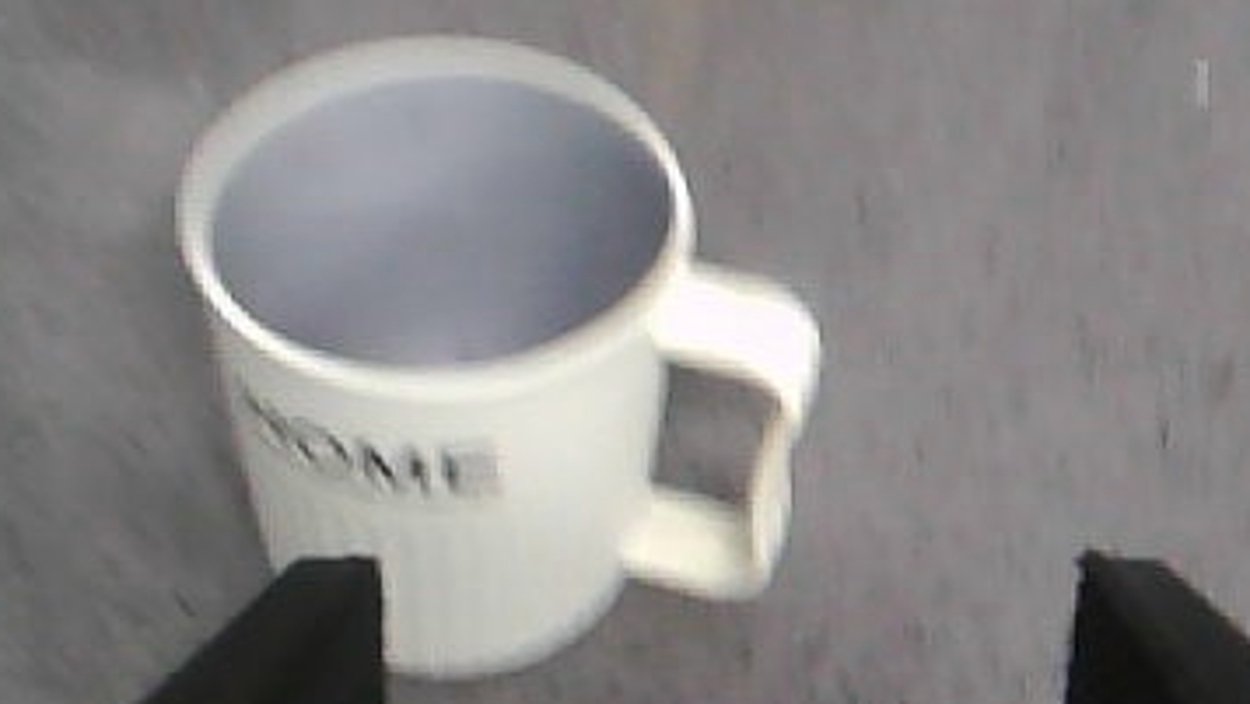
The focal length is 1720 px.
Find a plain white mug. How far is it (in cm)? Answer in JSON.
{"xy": [404, 411], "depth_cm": 27.2}
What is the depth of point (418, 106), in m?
0.331
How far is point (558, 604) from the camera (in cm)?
33.6
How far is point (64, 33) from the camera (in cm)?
46.2
